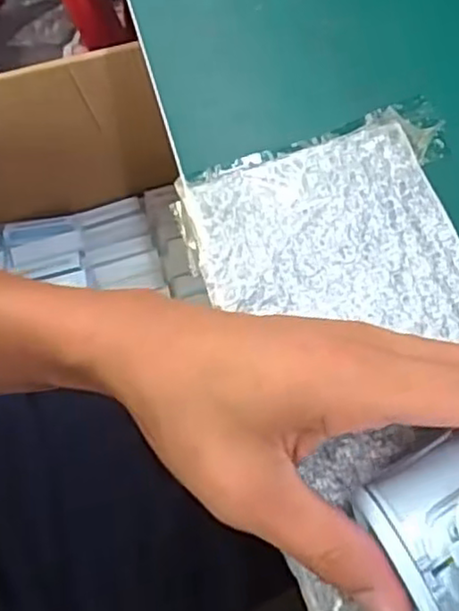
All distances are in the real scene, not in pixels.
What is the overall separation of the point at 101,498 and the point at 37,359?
214 millimetres

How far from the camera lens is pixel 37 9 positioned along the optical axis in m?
1.319

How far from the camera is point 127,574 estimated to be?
0.451 meters

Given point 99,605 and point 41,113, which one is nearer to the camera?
point 99,605

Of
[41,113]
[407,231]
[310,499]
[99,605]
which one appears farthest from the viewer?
[41,113]

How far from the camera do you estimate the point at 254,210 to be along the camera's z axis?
31.8 centimetres

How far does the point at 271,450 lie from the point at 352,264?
0.111m

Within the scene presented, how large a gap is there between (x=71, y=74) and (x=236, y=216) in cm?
55.2

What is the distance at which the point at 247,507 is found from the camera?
8.91 inches

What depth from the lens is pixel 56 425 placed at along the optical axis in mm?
494

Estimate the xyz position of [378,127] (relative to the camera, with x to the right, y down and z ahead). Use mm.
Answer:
(79, -95, 328)

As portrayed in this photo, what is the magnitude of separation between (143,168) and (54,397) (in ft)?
1.924

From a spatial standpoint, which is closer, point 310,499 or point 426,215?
point 310,499

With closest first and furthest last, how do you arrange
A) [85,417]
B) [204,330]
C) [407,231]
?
[204,330]
[407,231]
[85,417]

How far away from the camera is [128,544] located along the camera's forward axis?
0.461 meters

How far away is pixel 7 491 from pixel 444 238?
1.035 ft

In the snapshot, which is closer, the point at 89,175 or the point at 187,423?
the point at 187,423

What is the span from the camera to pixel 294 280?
30.6 cm

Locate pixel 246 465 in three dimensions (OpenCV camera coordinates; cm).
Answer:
(0.7, 4.9, 22.7)

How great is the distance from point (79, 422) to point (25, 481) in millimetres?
51

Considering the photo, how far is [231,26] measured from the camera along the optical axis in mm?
864

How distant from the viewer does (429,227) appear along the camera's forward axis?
30.7 cm

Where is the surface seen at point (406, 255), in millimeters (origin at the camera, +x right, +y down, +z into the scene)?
(85, -24, 304)
